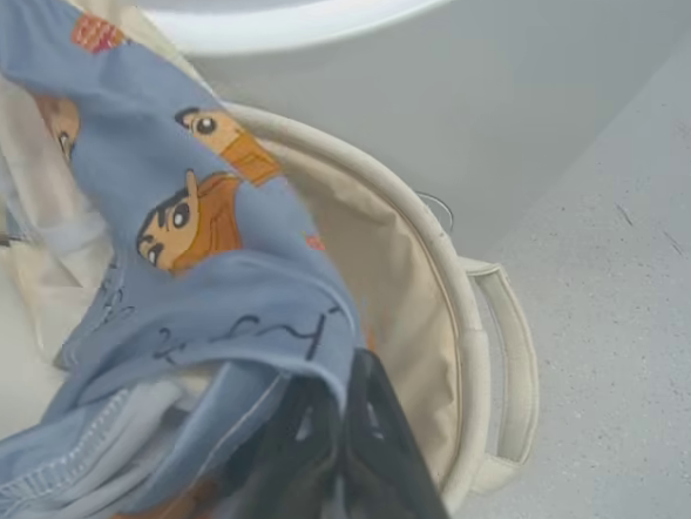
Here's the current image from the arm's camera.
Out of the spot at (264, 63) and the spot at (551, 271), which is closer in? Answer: The spot at (264, 63) is closest.
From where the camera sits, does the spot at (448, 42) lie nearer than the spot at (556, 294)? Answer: yes
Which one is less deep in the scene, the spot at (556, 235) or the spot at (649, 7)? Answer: Going with the spot at (649, 7).
